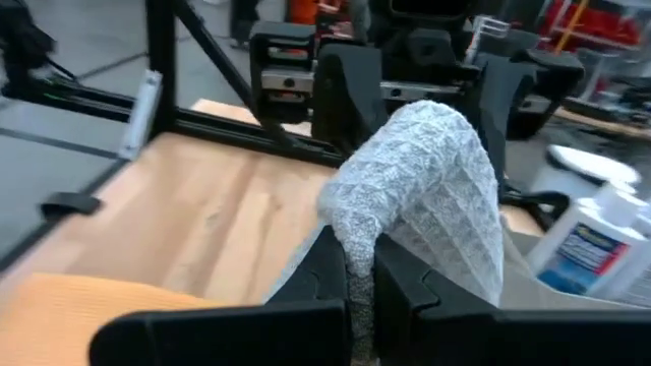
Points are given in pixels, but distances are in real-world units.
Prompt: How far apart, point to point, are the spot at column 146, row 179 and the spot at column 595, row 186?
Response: 2.135 m

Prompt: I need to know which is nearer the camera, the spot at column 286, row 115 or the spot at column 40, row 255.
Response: The spot at column 286, row 115

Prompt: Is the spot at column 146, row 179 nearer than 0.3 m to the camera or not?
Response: No

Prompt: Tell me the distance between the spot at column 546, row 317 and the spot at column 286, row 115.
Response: 0.191 m

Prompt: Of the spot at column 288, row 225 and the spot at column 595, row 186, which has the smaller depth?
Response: The spot at column 288, row 225

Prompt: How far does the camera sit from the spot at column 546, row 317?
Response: 0.035 m

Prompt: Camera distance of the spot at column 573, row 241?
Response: 0.374 m

